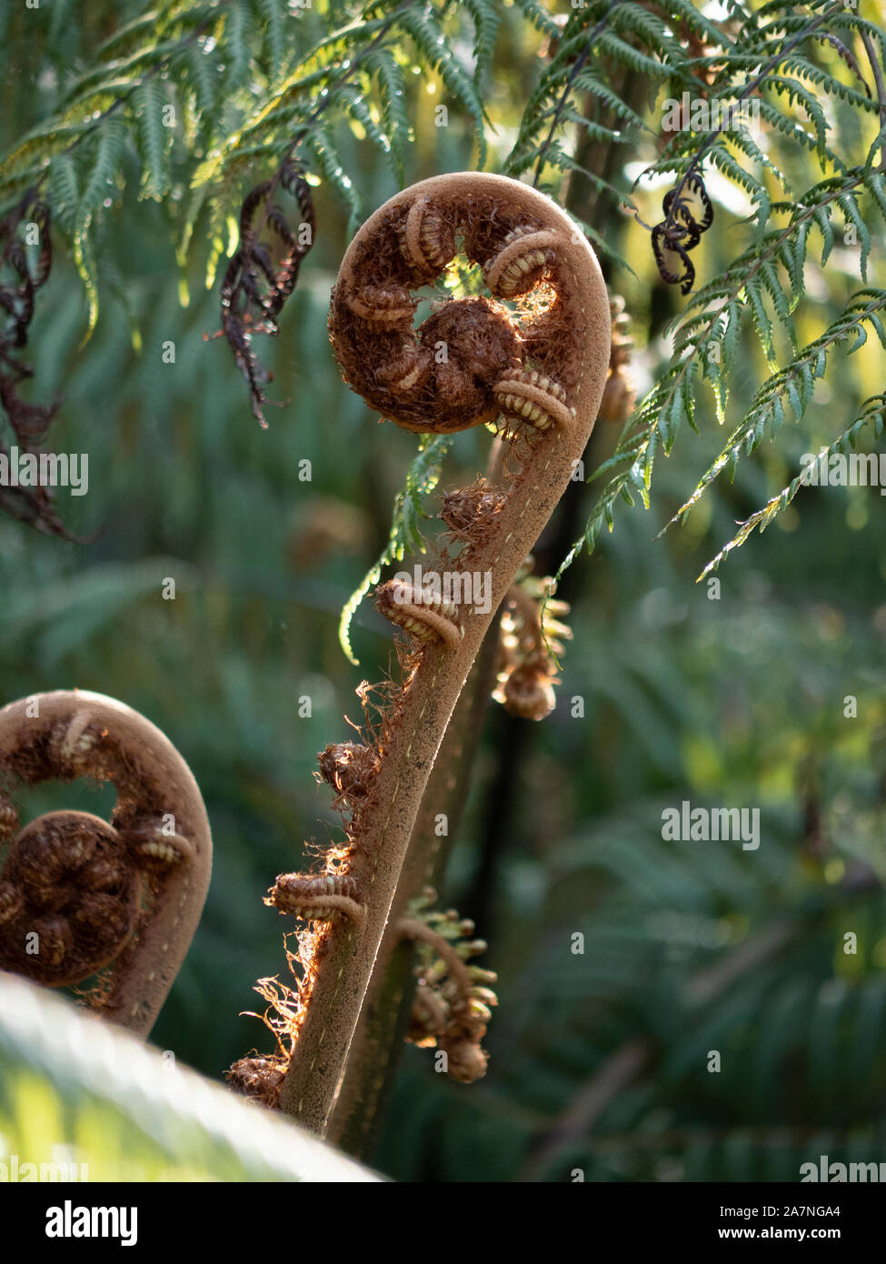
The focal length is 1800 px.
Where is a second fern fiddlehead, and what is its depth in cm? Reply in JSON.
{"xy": [445, 393], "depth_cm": 52.5}
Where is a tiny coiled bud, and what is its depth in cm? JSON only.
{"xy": [316, 897], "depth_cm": 50.7}
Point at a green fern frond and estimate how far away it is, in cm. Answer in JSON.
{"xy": [400, 526], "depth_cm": 61.0}
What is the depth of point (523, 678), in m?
0.705
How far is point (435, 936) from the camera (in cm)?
67.2
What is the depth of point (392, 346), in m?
0.535
